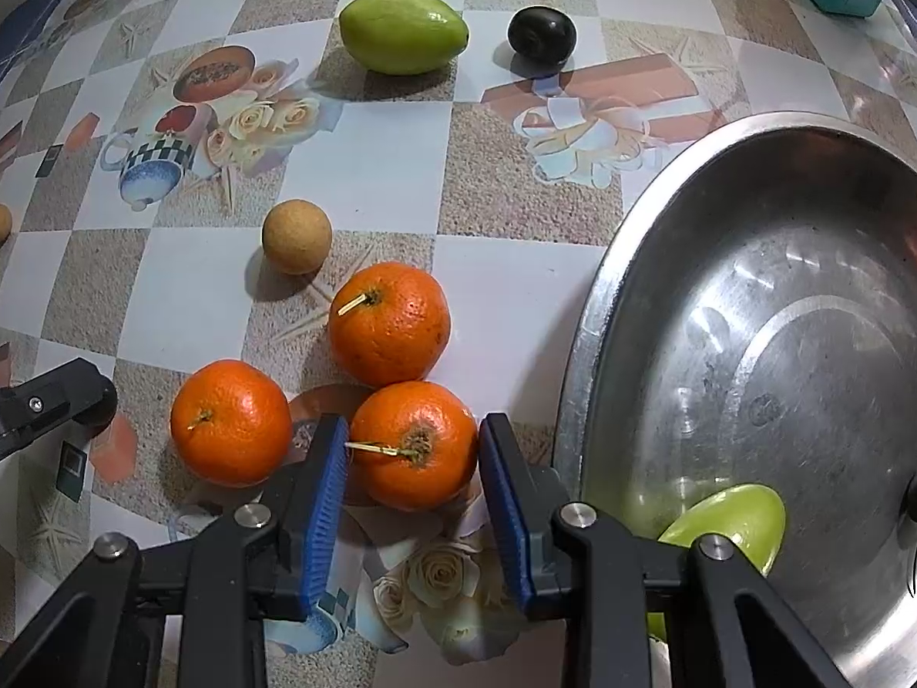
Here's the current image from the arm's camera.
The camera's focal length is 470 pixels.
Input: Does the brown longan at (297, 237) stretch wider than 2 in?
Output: No
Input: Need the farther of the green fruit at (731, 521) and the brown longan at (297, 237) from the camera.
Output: brown longan
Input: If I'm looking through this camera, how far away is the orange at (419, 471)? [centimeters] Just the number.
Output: 11.8
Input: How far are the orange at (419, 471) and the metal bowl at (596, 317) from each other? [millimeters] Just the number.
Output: 61
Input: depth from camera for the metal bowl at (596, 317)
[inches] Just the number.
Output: 4.6
